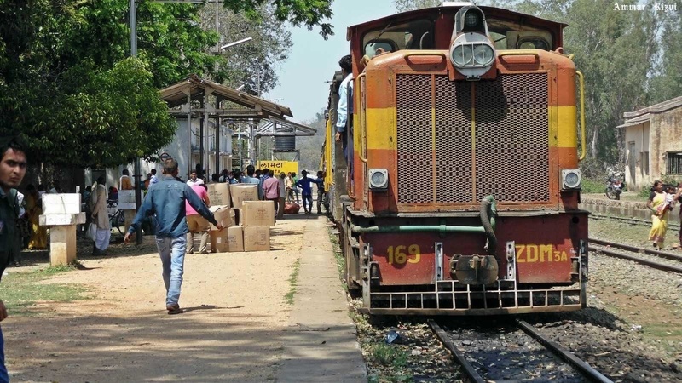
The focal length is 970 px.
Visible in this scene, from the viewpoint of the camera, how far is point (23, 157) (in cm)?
541

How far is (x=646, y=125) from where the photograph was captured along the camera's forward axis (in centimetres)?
5238

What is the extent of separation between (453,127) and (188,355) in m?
3.71

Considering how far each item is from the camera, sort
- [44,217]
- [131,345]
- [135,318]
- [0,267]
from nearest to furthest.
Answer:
[0,267] → [131,345] → [135,318] → [44,217]

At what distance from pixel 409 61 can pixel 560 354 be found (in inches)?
136

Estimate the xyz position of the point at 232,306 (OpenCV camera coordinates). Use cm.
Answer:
(-135, 144, 1201)

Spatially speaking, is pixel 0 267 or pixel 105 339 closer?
pixel 0 267

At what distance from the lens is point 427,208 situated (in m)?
10.3

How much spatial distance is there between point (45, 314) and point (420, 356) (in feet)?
16.0

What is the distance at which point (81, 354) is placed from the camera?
28.8 ft

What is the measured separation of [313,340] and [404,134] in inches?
96.1

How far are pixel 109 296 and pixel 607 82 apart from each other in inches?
2432

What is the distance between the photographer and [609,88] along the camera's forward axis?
70438 mm

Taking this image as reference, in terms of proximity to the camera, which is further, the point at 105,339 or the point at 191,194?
the point at 191,194

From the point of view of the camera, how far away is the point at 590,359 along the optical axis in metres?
8.51

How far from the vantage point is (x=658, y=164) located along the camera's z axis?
4966 cm

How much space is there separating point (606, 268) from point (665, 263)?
1281mm

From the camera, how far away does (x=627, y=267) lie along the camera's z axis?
17.4 metres

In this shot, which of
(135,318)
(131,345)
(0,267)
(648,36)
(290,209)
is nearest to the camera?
(0,267)

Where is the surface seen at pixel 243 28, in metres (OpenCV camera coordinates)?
(-5.79, -9.69, 57.31)

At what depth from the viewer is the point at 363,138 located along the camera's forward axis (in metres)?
10.2

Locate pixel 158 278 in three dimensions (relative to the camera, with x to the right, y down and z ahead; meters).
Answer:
(-2.89, 1.39, 15.31)
